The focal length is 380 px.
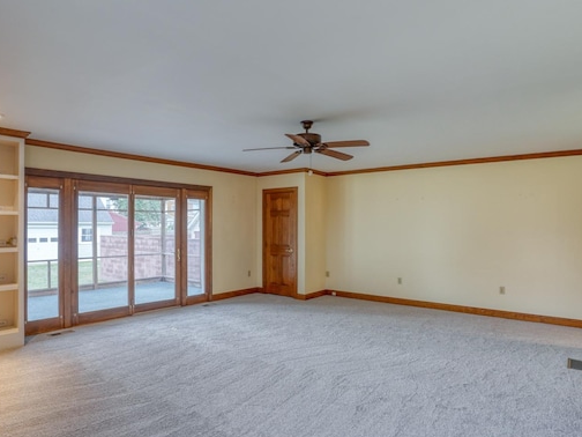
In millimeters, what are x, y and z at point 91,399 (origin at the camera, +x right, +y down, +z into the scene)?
(-1646, 1491, 3043)

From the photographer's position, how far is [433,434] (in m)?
2.61

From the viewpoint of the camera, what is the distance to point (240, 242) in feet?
25.1

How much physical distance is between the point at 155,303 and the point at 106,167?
231 cm

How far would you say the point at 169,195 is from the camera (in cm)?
642

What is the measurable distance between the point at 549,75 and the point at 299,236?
4.98 m

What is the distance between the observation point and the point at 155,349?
4270 millimetres

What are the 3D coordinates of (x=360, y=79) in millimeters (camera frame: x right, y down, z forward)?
(530, -1061, 2955)

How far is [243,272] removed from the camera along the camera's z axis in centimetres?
771

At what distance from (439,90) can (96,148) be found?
4.57 metres

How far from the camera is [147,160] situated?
606cm

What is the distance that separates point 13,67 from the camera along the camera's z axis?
2.68 metres

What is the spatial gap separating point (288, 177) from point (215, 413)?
5268 millimetres

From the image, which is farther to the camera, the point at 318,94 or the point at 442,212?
the point at 442,212

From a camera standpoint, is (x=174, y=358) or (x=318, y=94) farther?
(x=174, y=358)

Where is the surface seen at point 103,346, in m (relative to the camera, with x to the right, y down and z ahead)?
(-2.21, 1.50, 4.36)

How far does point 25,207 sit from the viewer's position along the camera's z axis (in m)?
4.80

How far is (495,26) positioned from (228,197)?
575 centimetres

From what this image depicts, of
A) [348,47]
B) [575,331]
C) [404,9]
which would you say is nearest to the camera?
[404,9]

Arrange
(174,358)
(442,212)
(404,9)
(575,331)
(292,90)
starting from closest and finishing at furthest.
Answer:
(404,9), (292,90), (174,358), (575,331), (442,212)

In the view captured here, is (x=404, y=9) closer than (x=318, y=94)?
Yes

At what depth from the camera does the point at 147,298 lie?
614 centimetres

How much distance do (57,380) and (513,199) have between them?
6.34 meters
